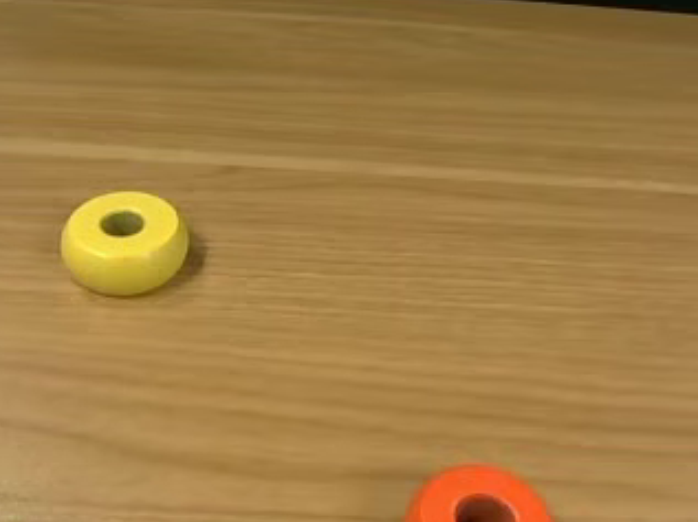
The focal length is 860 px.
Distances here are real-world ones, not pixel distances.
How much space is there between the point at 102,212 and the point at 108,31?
213mm

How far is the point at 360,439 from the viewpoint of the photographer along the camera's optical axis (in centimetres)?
28.9

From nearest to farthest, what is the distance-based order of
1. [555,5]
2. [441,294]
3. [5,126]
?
[441,294], [5,126], [555,5]

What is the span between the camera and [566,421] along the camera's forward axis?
0.995 feet

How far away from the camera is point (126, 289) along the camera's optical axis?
32.5cm

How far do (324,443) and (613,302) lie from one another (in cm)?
14.2

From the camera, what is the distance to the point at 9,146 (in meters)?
0.40

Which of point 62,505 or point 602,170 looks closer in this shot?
point 62,505

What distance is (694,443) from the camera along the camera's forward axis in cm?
30.1

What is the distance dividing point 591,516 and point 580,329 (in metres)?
0.09

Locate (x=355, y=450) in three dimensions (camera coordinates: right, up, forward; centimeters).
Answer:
(0.2, -6.2, 28.5)

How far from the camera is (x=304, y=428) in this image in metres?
0.29

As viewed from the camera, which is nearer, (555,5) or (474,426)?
(474,426)

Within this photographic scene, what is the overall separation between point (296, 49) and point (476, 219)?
0.18 metres

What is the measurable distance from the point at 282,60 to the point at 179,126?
95 millimetres

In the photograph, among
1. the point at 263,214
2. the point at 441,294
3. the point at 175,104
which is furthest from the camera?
the point at 175,104

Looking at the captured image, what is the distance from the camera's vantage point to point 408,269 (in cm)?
35.8

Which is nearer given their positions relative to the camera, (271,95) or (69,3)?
(271,95)

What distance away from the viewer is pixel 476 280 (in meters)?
0.36

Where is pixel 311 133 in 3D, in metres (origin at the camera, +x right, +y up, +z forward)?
(-0.019, 0.066, 0.436)

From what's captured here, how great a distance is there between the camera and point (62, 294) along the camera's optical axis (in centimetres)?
32.8

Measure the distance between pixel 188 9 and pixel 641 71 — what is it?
289mm

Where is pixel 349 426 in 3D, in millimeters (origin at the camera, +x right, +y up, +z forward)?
(0, -55, 292)
